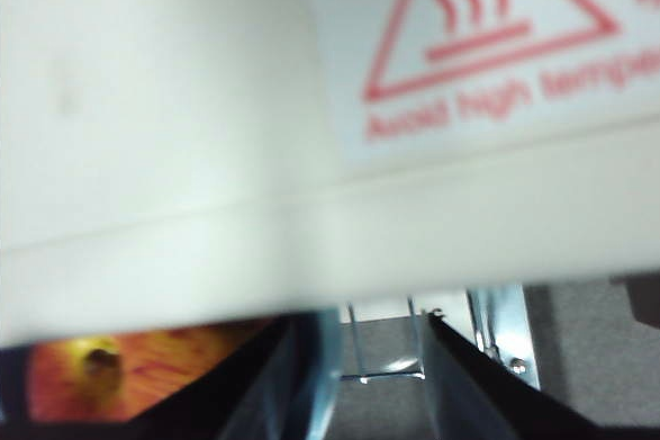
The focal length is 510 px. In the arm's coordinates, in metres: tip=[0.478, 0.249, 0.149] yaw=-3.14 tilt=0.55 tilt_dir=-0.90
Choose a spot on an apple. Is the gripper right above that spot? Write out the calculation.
Apple: pixel (97, 377)
Where the gripper would land: (441, 297)
Offset right in the image ≈ -0.068 m
Offset up in the image ≈ -0.015 m
Image right, in the arm's axes = (cos(yaw), sin(yaw)) = (cos(-3.14), sin(-3.14)) = (-1.000, -0.002)
Image up, in the arm's axes = (-sin(yaw), cos(yaw)) = (0.002, -1.000)
Move = offset right · image right + offset up · image up = -0.068 · (-1.000, -0.002) + (-0.015) · (0.002, -1.000) = (0.068, 0.015) m
Target = tip + move = (0.478, 0.249) + (0.068, 0.015) = (0.546, 0.264) m
Distance to move = √(0.068² + 0.015²) = 0.070 m
Lined up (within 0.02 m)? 0.070 ≥ 0.02, so no
